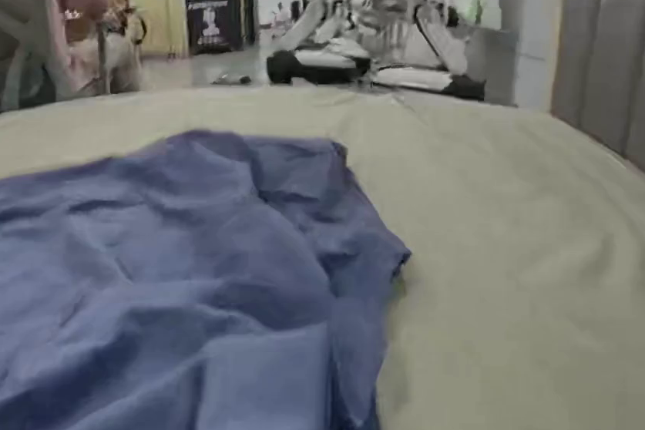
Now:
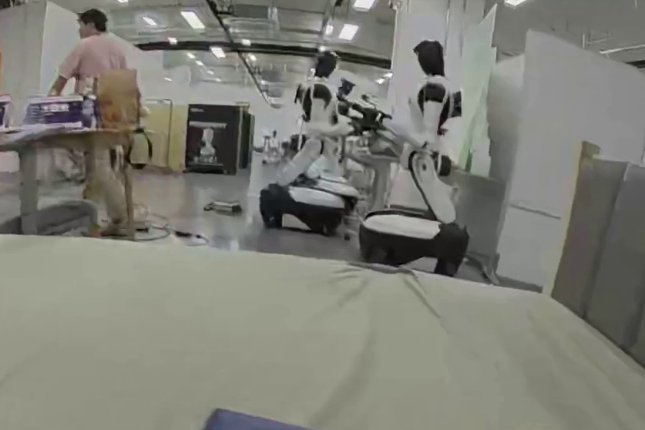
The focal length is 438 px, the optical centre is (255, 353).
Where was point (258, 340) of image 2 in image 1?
[239, 134]
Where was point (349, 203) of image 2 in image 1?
[361, 64]
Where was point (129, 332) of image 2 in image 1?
[122, 144]
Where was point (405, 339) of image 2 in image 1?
[383, 128]
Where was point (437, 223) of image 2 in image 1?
[448, 74]
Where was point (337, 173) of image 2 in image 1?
[349, 38]
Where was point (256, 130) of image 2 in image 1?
[261, 6]
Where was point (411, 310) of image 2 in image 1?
[394, 113]
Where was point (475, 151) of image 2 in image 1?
[484, 5]
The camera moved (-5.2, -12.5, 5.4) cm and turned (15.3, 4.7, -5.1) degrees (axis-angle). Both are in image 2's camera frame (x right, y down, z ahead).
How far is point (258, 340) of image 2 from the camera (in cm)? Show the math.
Match in image 1: (239, 134)
Lens distortion: too large to triangulate
Depth by eye ~ 53.0 cm
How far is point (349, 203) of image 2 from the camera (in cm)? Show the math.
Match in image 1: (361, 64)
Lens distortion: too large to triangulate
Depth by eye ~ 361.7 cm
